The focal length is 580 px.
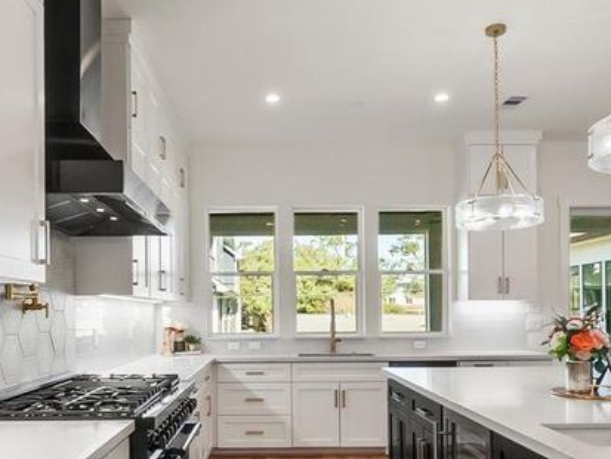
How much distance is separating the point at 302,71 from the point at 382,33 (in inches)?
28.3

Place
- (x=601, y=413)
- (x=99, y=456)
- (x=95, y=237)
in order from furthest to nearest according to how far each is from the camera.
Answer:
(x=95, y=237), (x=601, y=413), (x=99, y=456)

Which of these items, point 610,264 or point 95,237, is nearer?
point 95,237

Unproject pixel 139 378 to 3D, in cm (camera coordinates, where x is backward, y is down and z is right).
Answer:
(-305, 82, -91)

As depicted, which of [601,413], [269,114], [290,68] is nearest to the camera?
[601,413]

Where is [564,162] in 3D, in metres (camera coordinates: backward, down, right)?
(-6.03, -0.63, 2.57)

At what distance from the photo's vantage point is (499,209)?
3587mm

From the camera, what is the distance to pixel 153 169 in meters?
3.74

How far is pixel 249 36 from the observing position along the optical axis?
3.73 metres

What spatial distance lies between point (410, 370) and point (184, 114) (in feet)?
9.48

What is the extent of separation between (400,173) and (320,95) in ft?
5.22

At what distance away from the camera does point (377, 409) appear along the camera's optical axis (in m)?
5.12

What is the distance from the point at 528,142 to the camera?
5759 mm

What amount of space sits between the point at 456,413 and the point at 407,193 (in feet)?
12.1

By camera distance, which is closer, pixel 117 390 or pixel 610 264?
pixel 117 390

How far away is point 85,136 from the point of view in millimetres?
2480

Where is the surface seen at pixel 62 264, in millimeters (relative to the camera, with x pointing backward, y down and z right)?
(-3175, 204, -1351)

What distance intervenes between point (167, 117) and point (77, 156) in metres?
2.06

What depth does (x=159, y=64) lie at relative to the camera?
4072 mm

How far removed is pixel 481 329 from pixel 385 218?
148 cm

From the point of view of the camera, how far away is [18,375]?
2.45 m

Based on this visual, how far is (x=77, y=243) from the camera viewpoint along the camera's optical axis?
11.1ft

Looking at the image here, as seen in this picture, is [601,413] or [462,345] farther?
[462,345]
